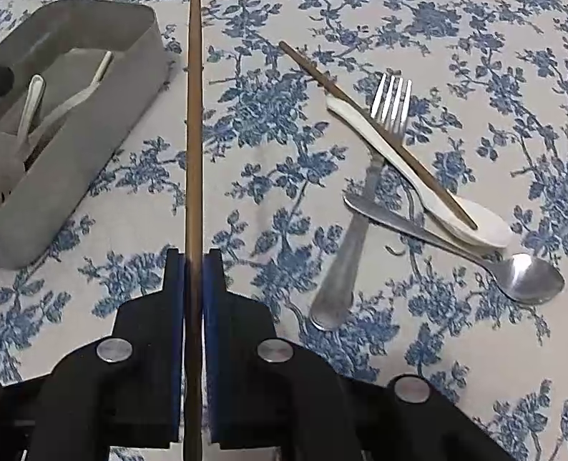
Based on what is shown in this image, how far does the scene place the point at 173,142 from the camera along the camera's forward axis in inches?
11.20

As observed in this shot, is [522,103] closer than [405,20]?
Yes

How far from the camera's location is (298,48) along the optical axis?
338mm

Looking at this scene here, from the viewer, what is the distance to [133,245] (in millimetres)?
245

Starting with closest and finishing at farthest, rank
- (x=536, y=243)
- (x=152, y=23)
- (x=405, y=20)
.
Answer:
(x=536, y=243)
(x=152, y=23)
(x=405, y=20)

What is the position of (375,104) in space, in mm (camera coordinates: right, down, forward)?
(68, -87, 304)

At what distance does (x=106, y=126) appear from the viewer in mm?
259

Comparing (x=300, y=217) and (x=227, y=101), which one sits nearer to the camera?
(x=300, y=217)

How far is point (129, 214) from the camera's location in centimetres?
25.6

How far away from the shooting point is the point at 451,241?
0.820ft

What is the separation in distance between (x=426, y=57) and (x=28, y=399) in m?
0.36

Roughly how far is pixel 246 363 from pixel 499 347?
0.616ft

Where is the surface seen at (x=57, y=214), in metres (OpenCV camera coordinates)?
(-0.134, -0.007, 0.238)

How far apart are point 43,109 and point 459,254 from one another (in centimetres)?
31.4

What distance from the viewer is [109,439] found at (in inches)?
2.67

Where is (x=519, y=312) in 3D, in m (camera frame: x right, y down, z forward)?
(0.138, 0.052, 0.227)

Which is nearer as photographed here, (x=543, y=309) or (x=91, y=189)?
(x=543, y=309)

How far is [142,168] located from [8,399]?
226 millimetres

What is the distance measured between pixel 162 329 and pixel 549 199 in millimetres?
275

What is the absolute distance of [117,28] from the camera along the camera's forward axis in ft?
1.02

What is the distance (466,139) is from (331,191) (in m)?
0.11

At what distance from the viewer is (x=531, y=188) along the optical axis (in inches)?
10.60

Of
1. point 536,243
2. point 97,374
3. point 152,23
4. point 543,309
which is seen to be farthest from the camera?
point 152,23
